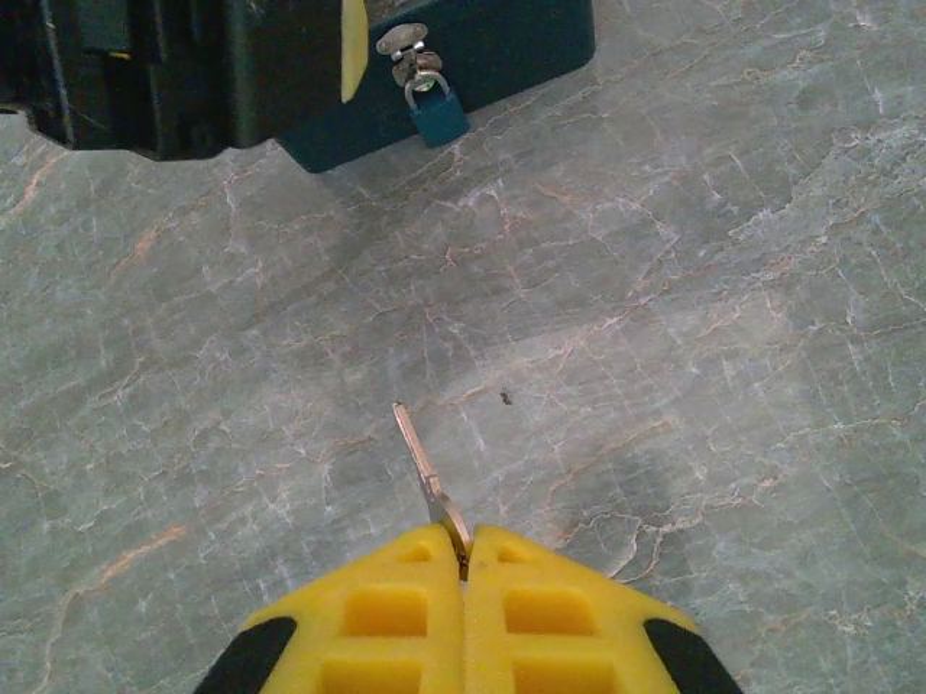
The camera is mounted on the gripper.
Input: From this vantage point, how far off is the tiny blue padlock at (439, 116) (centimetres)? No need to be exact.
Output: Roughly 28 centimetres.
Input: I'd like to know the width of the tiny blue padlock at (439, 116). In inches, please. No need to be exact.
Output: Roughly 1 inch.
